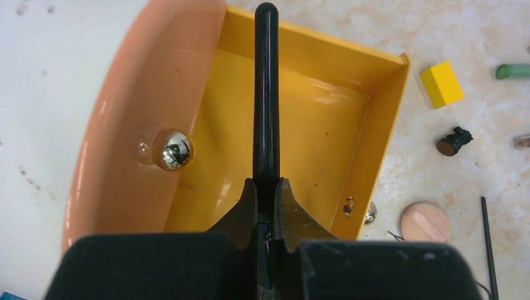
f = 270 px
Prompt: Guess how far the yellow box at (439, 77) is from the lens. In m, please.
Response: 0.324 m.

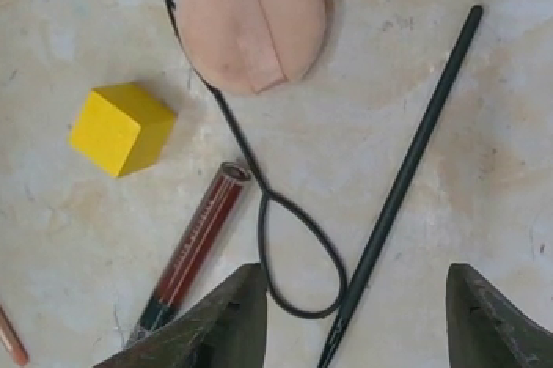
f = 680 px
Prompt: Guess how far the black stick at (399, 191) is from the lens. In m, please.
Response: 0.252 m.

